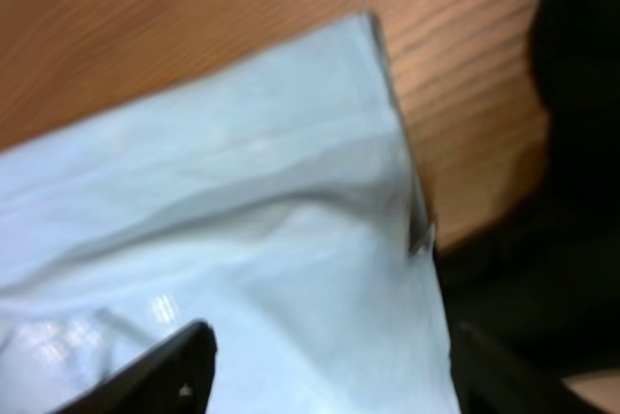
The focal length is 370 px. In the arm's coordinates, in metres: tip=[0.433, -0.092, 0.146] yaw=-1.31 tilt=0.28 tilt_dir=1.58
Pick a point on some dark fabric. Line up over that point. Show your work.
Dark fabric: pixel (573, 281)
Going straight down, the gripper lands at: (399, 174)
Error right in the image ≈ 0.105 m
Error up in the image ≈ -0.049 m
Image right, in the arm's axes = (cos(yaw), sin(yaw)) = (cos(-1.31), sin(-1.31)) = (0.258, -0.966)
Image up, in the arm's axes = (-sin(yaw), cos(yaw)) = (0.966, 0.258)
Move = error right × image right + error up × image up = 0.105 × (0.258, -0.966) + (-0.049) × (0.966, 0.258) = (-0.020, -0.114) m
New position = tip + move = (0.433, -0.092) + (-0.020, -0.114) = (0.413, -0.206) m
Distance to move = √((-0.020)² + (-0.114)²) = 0.116 m
Already lined up (within 0.02 m)? 0.116 ≥ 0.02, so no
